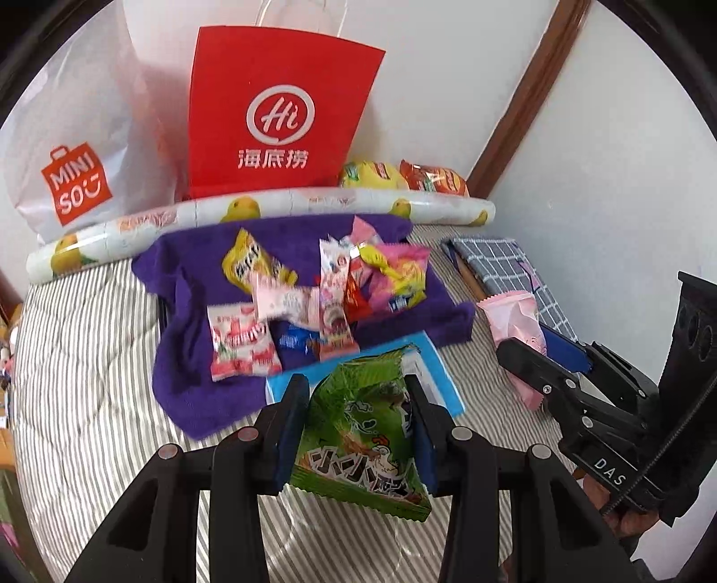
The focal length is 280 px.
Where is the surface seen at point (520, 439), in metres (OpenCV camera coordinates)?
(0.223, 0.171, 0.290)

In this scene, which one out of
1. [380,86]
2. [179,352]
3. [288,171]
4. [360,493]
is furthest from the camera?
[380,86]

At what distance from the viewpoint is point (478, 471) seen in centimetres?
6.0

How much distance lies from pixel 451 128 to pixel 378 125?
0.202 m

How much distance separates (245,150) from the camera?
0.290m

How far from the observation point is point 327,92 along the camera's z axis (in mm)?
258

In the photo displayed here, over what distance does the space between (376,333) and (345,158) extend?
0.261m

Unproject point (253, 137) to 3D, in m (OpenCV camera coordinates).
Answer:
(-0.125, -0.217, 0.277)

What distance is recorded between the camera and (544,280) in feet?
1.934

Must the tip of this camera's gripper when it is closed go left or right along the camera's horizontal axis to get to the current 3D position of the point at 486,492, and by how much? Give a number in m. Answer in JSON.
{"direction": "right", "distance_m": 0.034}

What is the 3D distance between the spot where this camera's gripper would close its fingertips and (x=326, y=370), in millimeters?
84

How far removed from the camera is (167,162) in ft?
0.860

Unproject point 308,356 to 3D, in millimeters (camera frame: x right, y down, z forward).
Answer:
(-44, 44, 265)

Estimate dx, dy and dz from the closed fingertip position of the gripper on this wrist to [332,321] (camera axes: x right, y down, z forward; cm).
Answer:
(-2.0, -2.6, 13.2)

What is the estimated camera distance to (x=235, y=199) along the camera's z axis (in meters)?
0.294

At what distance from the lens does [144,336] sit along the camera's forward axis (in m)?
0.226

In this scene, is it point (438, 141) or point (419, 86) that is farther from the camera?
point (438, 141)

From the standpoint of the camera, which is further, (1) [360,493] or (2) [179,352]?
(2) [179,352]

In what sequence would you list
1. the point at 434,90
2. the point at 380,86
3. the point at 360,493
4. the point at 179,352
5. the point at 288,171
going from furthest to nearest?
the point at 434,90
the point at 380,86
the point at 288,171
the point at 179,352
the point at 360,493

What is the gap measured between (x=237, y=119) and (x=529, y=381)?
0.374 meters

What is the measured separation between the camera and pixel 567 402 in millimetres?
98

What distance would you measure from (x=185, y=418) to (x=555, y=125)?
2.865 ft

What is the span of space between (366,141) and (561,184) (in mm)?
482

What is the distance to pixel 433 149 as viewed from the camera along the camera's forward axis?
1.816ft

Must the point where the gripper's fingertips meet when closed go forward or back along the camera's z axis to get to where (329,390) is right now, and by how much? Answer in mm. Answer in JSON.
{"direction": "back", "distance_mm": 22}

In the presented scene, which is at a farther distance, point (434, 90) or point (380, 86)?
point (434, 90)

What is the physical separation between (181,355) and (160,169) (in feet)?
0.795
